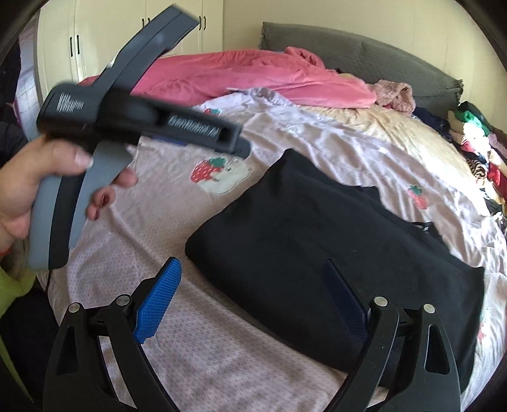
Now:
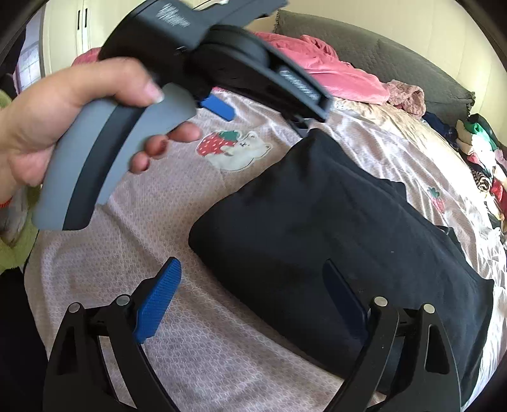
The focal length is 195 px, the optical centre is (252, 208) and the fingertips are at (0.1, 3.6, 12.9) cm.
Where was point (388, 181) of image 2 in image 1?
[359, 187]
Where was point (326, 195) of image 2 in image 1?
[295, 207]
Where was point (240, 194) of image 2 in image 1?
[223, 213]
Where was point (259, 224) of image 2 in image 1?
[238, 235]
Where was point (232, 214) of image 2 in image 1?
[218, 230]
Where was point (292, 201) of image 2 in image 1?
[265, 215]
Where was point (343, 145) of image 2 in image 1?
[320, 158]
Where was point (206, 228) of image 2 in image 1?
[198, 242]
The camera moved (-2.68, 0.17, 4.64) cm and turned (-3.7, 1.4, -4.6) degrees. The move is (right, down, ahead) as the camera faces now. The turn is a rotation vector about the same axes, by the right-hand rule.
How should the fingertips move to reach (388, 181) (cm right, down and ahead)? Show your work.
In image 1: (359, 187)
Lens distortion: too large to triangulate
Estimated depth ≈ 21.7 cm
Right of the camera ≈ 18.7 cm
Down from the camera ≈ -3.7 cm
From the fingertips = (right, down, depth) - fingertips = (18.7, -3.7, 21.7) - (0.1, 3.6, 12.9) = (18.6, -7.3, 8.8) cm
Between the fingers? no
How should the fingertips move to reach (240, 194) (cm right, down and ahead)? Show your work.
In image 1: (223, 213)
Lens distortion: small
Without the rotation = (223, 213) rotated by (3.7, -1.4, 4.6) degrees = (218, 198)
Disparity in x = 218 - 240 = -22 px
Pixels from centre = 218 - 252 = -34 px
Depth = (focal length * move right - pixels from centre * move ahead) / disparity = (195 * (-2.68) - (-34) * 4.64) / (-22) = (-522.6 - (-157.76)) / (-22) = -364.84 / (-22) = 16.6 cm
Right of the camera = (x - centre x) * depth / focal length = (240 - 252) * 16.6 / 195 = -1.0 cm
Down from the camera = (y - centre y) * depth / focal length = (194 - 208) * 16.6 / 195 = -1.2 cm
From the fingertips = (right, down, depth) - fingertips = (-1.0, -1.2, 16.6) - (0.1, 3.6, 12.9) = (-1.1, -4.8, 3.7) cm
Between the fingers? no
